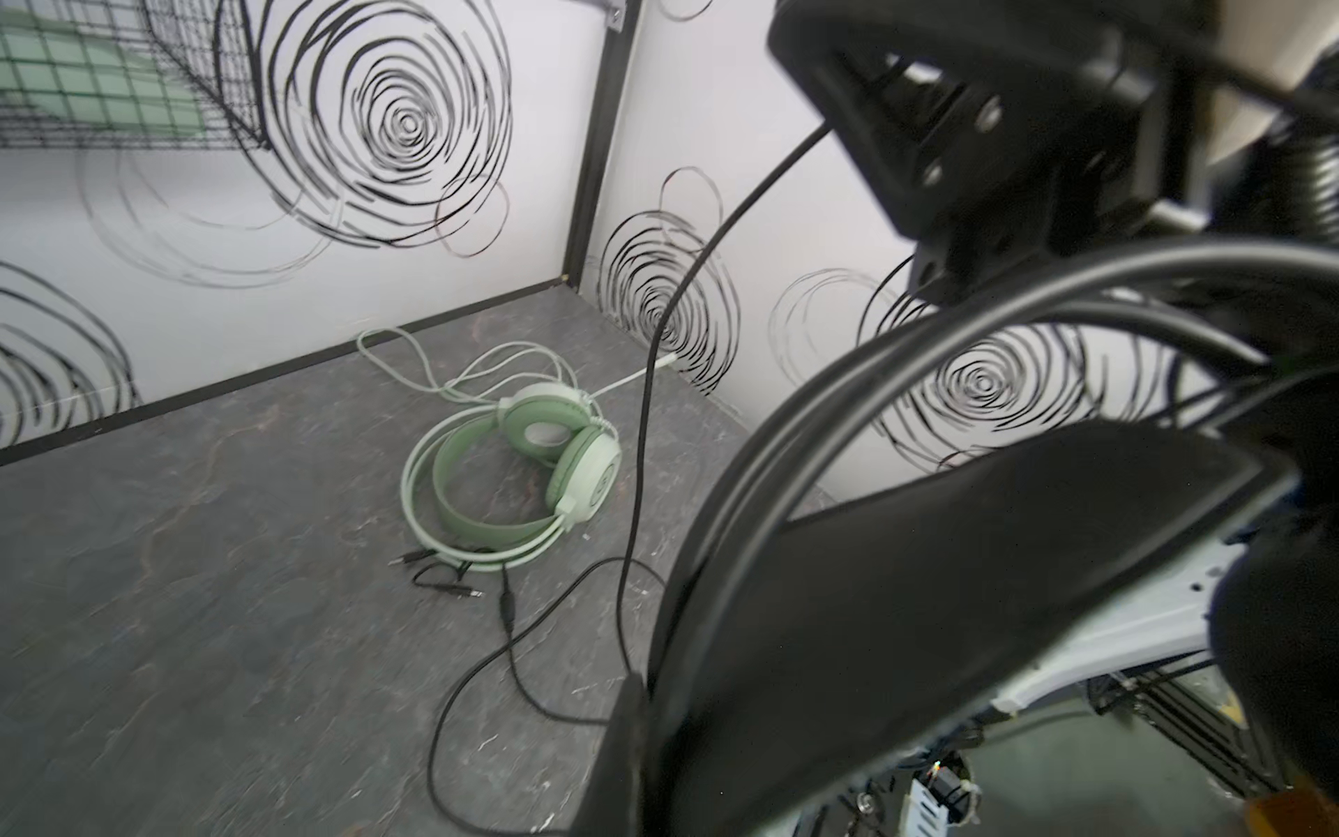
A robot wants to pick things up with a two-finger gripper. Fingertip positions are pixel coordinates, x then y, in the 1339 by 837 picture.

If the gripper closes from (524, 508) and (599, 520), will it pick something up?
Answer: No

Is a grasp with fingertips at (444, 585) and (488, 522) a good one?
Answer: Yes

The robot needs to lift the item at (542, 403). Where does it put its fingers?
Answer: [[542, 464], [620, 485]]

